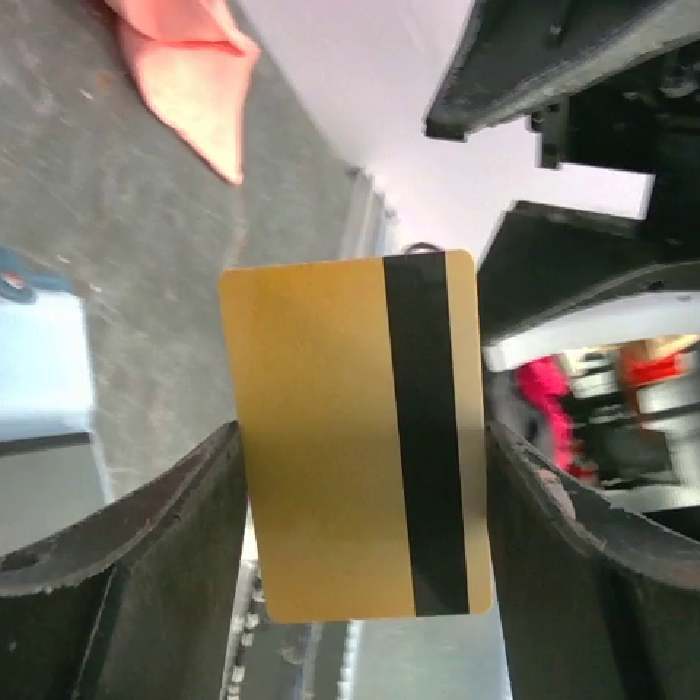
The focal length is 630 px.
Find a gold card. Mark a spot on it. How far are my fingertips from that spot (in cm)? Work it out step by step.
Where the fingertips would meet: pixel (364, 431), depth ~ 14.9 cm
Gold card: pixel (352, 331), depth ~ 13.4 cm
Forward = object depth - fingertip depth = 13.4 - 14.9 = -1.5 cm
Right of the fingertips ~ -0.3 cm
Down from the fingertips ~ -2.3 cm
Straight-line distance = sqrt(forward**2 + right**2 + down**2) = sqrt((-1.5)**2 + (-0.3)**2 + (-2.3)**2) = 2.8 cm
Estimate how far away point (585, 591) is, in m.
0.077
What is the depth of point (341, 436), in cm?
13.8
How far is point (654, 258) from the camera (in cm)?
23.2
